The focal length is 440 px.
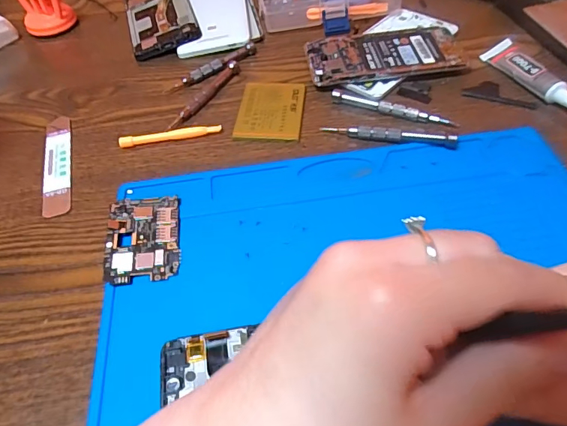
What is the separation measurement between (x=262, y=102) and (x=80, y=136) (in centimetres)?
15.8

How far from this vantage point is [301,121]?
37.3cm

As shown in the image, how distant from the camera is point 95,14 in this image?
52.8 centimetres

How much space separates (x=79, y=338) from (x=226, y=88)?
0.257 meters

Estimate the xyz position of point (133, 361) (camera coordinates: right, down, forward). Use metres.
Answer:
(-0.085, 0.084, 0.250)

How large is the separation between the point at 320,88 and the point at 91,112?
0.207 meters

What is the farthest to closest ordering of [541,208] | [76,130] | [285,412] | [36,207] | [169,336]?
[76,130] → [36,207] → [541,208] → [169,336] → [285,412]

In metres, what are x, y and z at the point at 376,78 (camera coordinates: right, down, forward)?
(0.082, -0.119, 0.393)

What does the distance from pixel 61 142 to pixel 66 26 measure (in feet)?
0.684

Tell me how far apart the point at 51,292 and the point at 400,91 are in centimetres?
31.5

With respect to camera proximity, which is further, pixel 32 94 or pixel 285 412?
pixel 32 94

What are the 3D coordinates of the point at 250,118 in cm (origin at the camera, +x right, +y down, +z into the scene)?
(-2.7, -8.0, 37.4)

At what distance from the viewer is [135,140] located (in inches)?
14.40

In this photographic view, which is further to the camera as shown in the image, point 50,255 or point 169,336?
point 50,255

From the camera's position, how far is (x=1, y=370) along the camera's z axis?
25.2cm

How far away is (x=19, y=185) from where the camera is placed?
1.136ft

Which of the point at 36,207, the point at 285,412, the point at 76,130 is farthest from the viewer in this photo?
the point at 76,130

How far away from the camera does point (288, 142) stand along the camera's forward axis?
1.175 ft

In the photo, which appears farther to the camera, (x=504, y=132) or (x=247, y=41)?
(x=247, y=41)

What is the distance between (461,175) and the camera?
1.055ft

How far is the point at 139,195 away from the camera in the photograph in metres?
0.326

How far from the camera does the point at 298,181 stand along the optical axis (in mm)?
327
